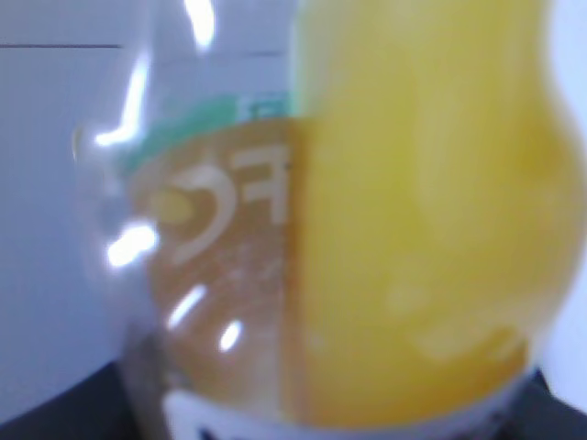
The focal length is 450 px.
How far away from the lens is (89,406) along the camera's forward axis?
6.9 cm

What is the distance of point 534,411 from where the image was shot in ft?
0.223

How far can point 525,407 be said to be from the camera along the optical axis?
69 millimetres

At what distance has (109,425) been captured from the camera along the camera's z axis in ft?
0.208

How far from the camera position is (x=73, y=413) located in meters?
0.067

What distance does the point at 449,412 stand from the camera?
3.18 inches

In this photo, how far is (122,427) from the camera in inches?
2.51

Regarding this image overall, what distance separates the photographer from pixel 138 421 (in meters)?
0.069
